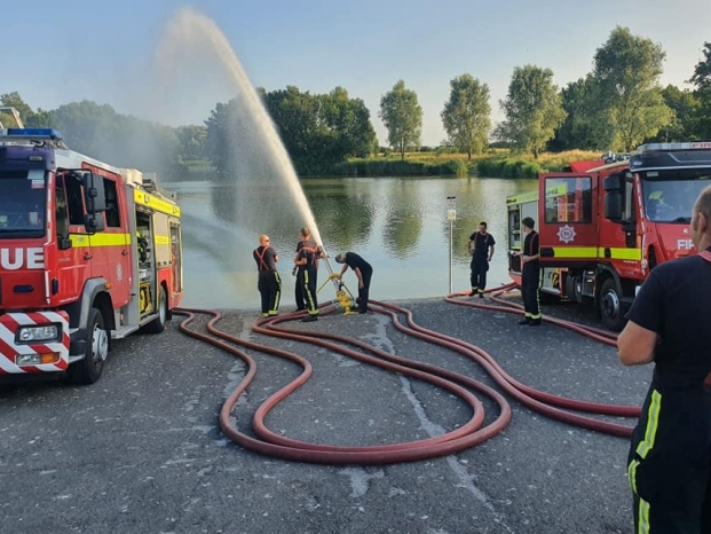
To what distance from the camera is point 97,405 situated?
622cm

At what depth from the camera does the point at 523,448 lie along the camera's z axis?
4652 mm

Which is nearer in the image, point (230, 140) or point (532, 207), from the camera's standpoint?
point (532, 207)

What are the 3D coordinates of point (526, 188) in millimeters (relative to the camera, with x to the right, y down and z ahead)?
(11559, -5315, 41581)

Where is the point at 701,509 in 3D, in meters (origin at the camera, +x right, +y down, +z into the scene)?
(1.31, 0.91, 2.32)

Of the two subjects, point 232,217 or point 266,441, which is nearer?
point 266,441

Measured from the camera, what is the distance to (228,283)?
20.1 metres

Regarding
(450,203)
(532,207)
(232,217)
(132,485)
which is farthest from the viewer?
(232,217)

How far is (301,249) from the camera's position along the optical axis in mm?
11652

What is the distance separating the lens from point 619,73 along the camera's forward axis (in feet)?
183

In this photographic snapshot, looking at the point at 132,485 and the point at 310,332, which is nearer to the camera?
the point at 132,485

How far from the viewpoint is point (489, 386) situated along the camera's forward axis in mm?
6346

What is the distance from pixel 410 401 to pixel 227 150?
1653 cm

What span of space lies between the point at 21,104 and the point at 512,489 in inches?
1579

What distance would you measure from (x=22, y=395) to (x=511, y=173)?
163 ft

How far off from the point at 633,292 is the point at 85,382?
7618 mm

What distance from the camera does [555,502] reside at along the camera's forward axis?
150 inches

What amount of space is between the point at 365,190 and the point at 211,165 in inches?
687

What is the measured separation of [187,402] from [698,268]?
5.11 m

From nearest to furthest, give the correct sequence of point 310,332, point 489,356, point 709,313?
point 709,313 < point 489,356 < point 310,332

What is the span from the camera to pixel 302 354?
8284 mm

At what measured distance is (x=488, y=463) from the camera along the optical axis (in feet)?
14.4

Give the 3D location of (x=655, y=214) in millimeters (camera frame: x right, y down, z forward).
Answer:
(4165, -724, 8515)
